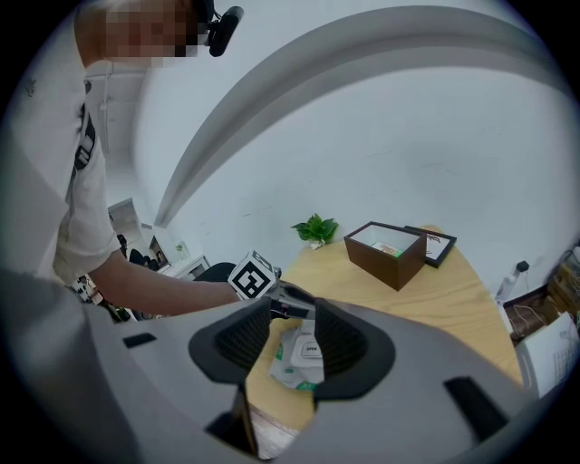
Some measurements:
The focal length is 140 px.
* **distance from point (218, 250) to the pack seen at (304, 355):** 48.3 inches.
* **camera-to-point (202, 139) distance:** 23.1 inches.
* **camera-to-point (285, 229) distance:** 28.8 inches.
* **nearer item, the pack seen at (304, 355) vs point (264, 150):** The pack seen at (304, 355).
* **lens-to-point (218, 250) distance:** 47.1 inches.
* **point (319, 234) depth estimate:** 23.8 inches.
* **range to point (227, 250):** 44.0 inches.
